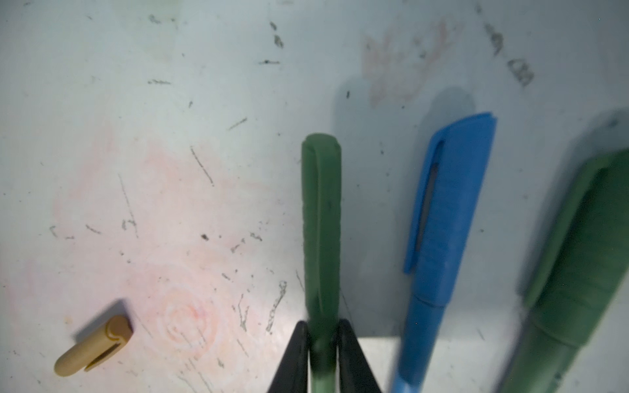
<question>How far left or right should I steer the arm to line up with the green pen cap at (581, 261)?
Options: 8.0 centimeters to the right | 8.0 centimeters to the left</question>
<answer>8.0 centimeters to the right</answer>
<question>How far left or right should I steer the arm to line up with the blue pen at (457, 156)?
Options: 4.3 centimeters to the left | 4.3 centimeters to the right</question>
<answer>4.3 centimeters to the right</answer>
